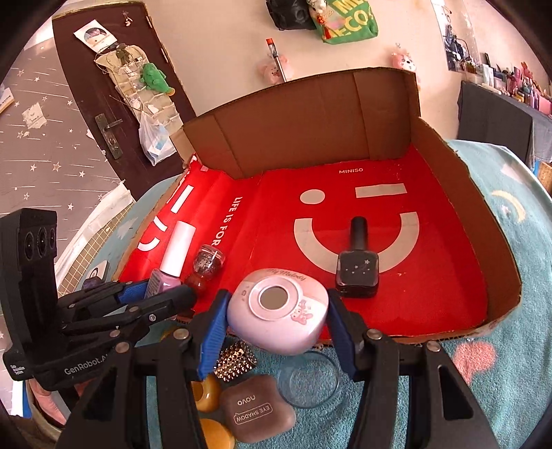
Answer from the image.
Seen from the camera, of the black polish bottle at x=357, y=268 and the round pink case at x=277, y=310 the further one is the black polish bottle.
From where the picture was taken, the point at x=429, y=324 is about 12 cm away.
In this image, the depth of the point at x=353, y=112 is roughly 23 cm.
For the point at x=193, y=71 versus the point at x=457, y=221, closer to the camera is the point at x=457, y=221.
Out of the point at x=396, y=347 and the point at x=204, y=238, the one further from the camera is the point at x=204, y=238.
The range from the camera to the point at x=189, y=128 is 30 cm.
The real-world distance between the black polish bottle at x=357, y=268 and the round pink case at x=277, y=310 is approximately 8 cm.
